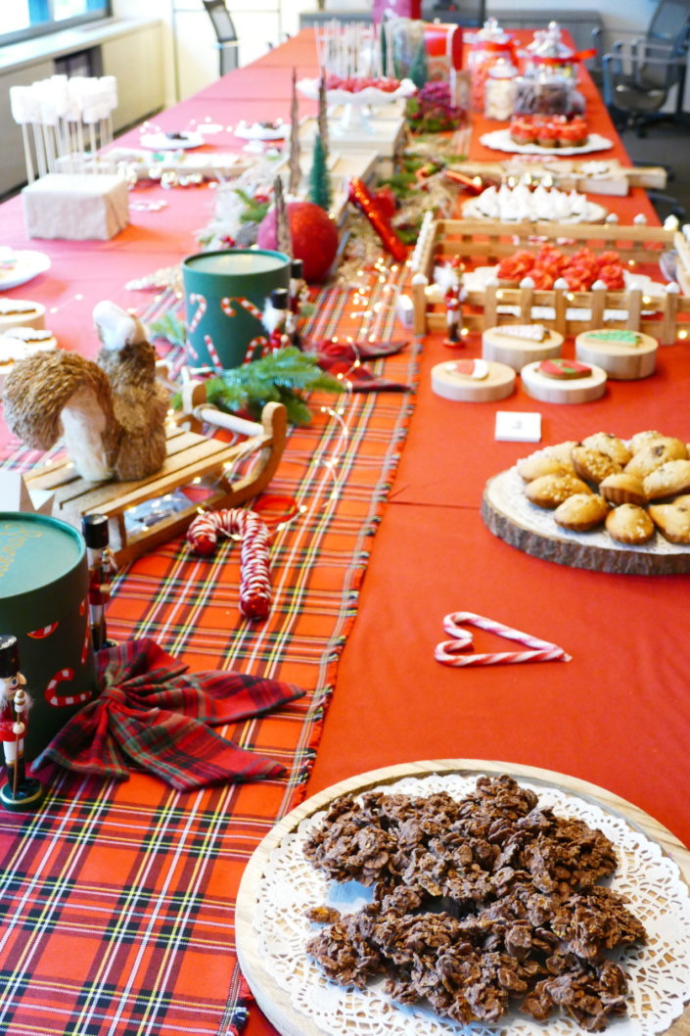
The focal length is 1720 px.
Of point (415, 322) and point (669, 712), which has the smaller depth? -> point (669, 712)
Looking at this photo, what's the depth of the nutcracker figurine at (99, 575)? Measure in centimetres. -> 176
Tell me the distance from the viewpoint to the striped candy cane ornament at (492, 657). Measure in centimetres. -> 186
